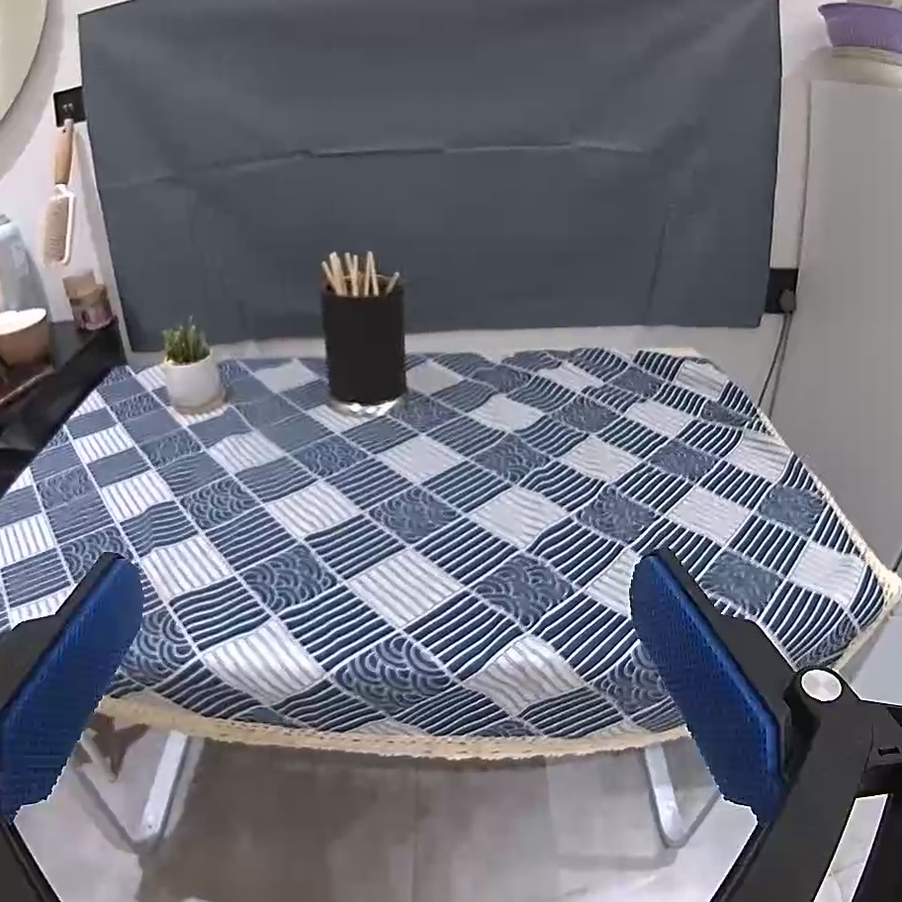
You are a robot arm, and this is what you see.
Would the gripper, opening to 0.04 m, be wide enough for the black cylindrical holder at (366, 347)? no
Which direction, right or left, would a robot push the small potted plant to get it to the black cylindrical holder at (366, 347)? right
